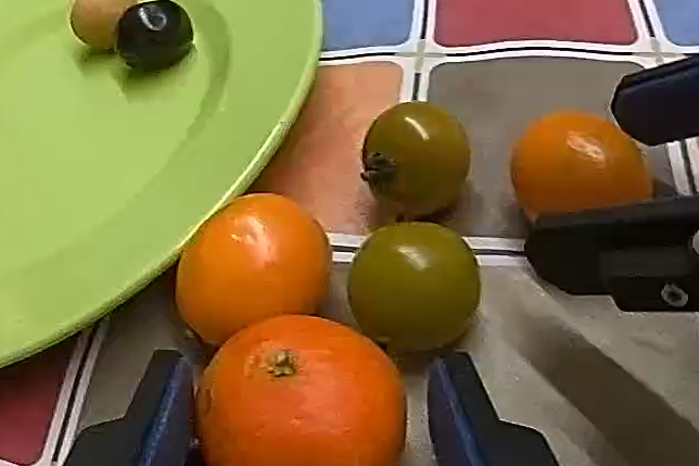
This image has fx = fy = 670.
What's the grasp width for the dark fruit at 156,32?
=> 2.7 cm
